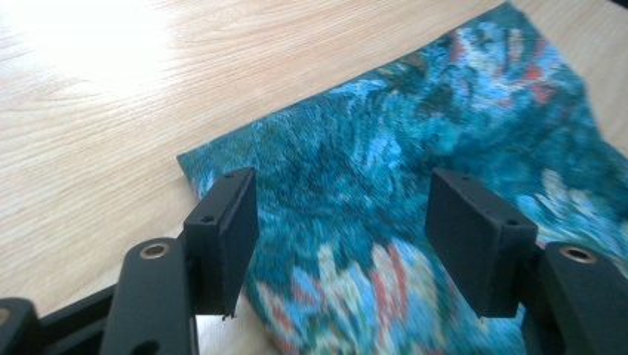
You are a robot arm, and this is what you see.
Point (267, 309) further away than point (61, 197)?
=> no
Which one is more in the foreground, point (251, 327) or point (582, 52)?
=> Looks like point (251, 327).
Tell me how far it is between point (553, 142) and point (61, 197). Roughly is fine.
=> My estimate is 223 mm.
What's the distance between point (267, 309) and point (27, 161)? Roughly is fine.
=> Estimated: 130 mm.
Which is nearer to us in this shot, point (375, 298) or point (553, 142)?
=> It's point (375, 298).
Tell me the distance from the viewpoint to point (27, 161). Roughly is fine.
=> About 144 mm.
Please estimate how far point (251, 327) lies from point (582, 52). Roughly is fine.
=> Around 309 mm, point to point.
